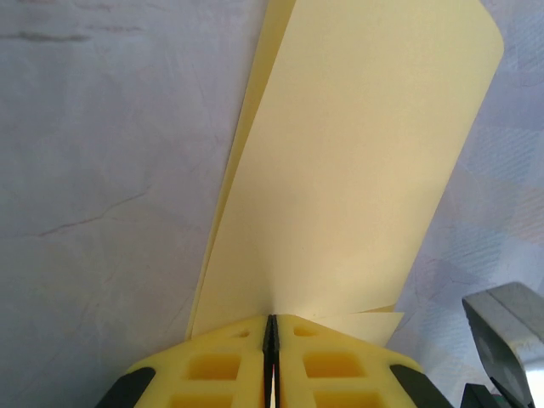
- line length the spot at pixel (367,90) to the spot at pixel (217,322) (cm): 7.0
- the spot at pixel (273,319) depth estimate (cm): 8.3
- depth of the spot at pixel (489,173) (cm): 18.2
